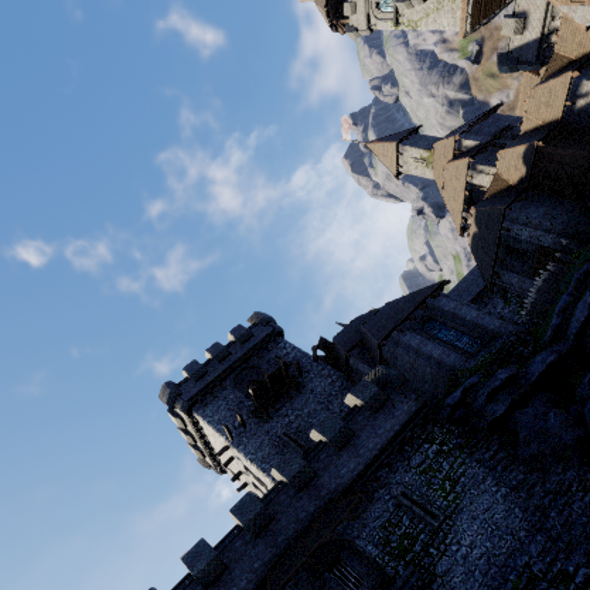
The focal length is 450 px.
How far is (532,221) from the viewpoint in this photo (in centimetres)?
3081

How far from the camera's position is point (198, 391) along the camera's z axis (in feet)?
114

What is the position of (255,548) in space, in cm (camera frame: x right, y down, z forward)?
(-184, 1177, 1957)

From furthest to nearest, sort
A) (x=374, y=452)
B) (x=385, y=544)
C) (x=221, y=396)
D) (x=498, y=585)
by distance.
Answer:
1. (x=221, y=396)
2. (x=374, y=452)
3. (x=385, y=544)
4. (x=498, y=585)

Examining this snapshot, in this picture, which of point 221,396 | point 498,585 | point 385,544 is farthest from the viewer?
point 221,396

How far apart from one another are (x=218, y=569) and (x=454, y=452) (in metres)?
12.7

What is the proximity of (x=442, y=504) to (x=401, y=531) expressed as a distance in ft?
7.72

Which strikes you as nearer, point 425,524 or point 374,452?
point 425,524

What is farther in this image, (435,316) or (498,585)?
(435,316)

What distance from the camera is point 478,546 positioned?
1867 centimetres

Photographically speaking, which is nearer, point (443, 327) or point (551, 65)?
point (443, 327)

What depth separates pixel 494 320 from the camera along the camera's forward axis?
2820cm

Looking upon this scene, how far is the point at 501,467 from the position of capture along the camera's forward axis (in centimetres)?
2110

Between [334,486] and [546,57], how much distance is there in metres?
43.9

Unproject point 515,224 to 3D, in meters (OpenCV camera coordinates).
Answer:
(14.60, -4.44, 31.57)

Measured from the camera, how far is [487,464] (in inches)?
842

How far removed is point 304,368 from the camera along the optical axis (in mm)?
35361

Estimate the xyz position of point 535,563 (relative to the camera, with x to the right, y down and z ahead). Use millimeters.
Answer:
(9769, 10970, 17526)

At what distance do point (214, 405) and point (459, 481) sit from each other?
62.8 feet

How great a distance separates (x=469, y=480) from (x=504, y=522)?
7.61ft

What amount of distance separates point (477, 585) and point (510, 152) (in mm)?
28042

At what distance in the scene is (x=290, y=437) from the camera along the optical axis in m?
30.4

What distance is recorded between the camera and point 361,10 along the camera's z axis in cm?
6387
